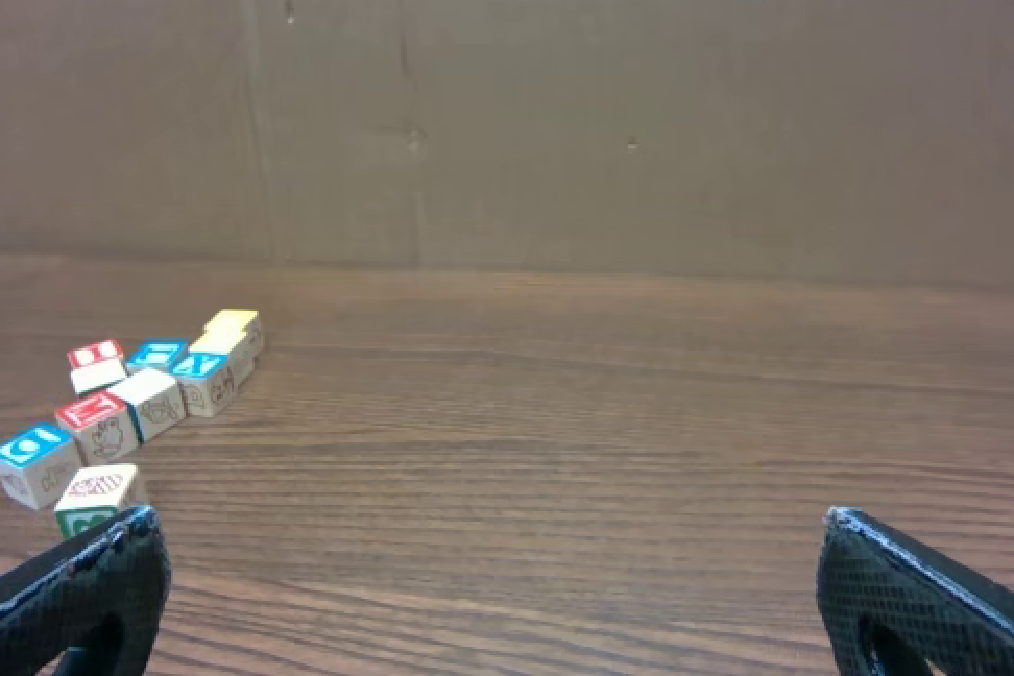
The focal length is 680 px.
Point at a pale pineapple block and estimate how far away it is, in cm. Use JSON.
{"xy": [149, 391], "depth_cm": 41.5}
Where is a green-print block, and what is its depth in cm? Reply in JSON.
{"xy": [74, 516], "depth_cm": 32.5}
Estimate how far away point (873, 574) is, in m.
0.08
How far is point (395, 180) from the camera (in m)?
0.63
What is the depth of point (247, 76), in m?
0.61
